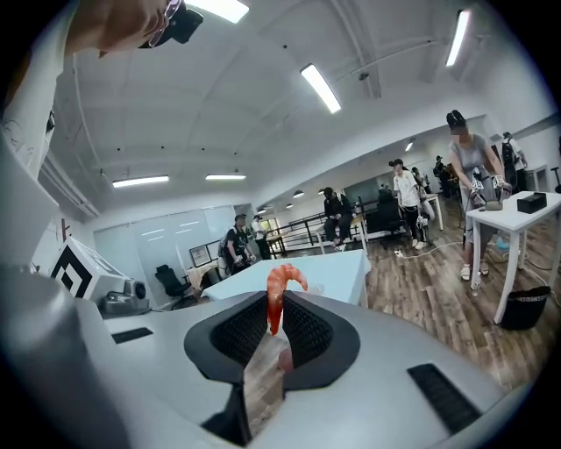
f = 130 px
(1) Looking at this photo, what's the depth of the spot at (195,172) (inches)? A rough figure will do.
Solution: 138 inches
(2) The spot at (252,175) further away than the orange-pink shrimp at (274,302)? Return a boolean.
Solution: true
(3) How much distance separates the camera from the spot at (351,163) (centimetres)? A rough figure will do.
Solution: 308 centimetres
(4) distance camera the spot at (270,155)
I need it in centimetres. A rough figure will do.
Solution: 413 centimetres
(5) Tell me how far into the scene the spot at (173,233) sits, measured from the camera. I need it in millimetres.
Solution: 2921 millimetres
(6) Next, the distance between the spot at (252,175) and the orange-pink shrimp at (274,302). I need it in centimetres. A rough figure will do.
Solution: 522 centimetres
